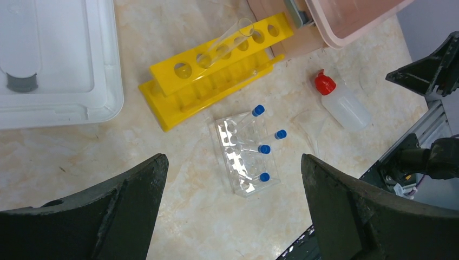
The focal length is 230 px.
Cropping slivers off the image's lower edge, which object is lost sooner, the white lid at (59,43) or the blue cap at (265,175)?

The blue cap.

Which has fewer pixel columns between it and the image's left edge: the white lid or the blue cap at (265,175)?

The white lid.

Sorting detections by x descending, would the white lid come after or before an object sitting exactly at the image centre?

After.

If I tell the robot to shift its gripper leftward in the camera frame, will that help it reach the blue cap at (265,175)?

No.

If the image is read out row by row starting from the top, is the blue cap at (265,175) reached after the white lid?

Yes.

